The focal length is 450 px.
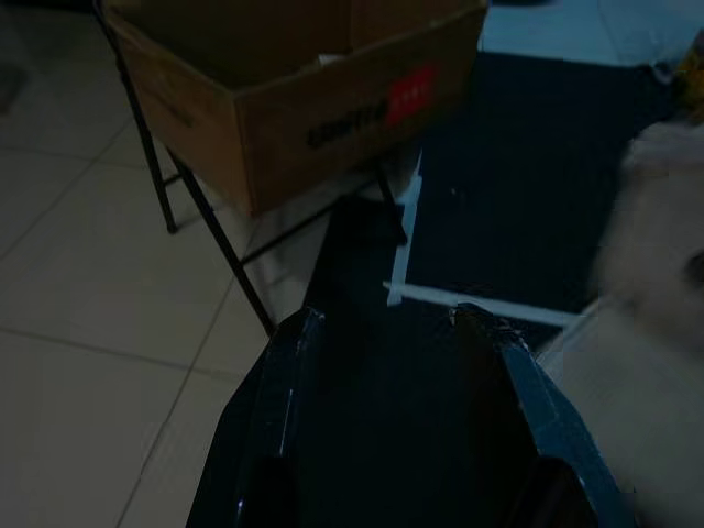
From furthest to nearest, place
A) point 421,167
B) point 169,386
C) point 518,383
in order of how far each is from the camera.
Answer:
1. point 421,167
2. point 169,386
3. point 518,383

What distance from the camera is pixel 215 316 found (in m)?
0.91

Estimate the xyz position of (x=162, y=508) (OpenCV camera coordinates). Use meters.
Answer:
(-0.306, 0.382, 0.697)

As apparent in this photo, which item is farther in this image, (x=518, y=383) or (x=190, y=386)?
(x=190, y=386)

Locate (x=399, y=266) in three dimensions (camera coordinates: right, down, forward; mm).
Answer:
(92, 6, 994)

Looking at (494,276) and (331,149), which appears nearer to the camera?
(331,149)

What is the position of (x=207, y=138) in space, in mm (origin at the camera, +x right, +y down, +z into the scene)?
(-174, -146, 517)

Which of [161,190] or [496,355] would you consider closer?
[496,355]

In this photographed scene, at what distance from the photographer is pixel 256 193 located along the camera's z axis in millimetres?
522

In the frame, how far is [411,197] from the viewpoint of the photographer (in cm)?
114.4

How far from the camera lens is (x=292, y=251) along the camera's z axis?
1.02 metres

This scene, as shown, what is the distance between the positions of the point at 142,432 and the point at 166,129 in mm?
515

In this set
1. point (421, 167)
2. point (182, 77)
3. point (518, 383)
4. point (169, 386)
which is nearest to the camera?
point (518, 383)

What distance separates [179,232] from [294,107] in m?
0.68

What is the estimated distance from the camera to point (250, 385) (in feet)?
0.25

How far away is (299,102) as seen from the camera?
0.48 m

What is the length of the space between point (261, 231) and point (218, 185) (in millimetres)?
490

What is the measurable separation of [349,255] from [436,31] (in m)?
0.54

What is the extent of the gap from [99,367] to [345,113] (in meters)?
0.67

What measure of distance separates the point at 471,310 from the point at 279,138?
43.1 centimetres

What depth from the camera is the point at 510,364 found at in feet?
0.25

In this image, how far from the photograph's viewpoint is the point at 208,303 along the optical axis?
0.93 metres

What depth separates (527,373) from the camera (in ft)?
0.25
